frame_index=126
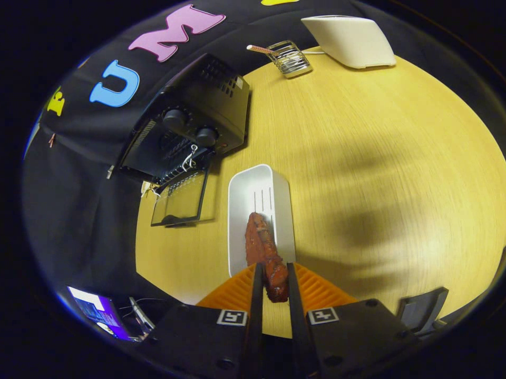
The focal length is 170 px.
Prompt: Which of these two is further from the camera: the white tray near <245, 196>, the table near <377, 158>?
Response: white tray

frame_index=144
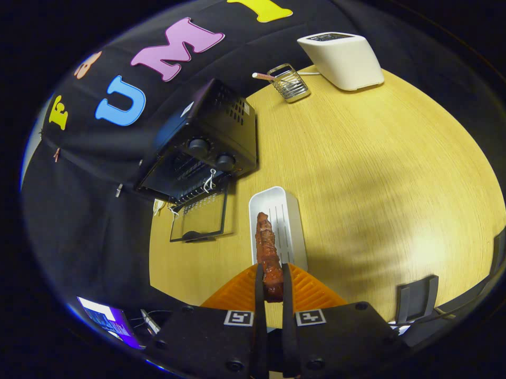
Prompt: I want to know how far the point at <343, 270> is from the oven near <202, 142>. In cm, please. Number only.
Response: 30.7

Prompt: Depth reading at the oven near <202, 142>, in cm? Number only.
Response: 27.5

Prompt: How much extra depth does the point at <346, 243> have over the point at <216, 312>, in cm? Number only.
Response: 13.4

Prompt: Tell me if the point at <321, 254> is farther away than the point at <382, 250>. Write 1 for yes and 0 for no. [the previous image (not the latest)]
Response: 1

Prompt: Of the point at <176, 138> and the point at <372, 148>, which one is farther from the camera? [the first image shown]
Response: point at <176, 138>

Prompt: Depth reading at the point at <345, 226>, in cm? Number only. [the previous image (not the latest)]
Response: 15.8

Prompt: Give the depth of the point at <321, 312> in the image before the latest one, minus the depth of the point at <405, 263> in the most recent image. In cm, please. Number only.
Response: -6.9

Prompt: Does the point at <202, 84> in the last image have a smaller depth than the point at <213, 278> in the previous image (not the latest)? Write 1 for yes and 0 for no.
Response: 0

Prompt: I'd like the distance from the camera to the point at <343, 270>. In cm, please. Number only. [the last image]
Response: 18.0

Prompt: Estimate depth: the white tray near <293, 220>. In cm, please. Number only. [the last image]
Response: 23.3

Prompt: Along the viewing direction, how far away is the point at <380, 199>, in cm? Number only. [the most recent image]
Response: 18.4

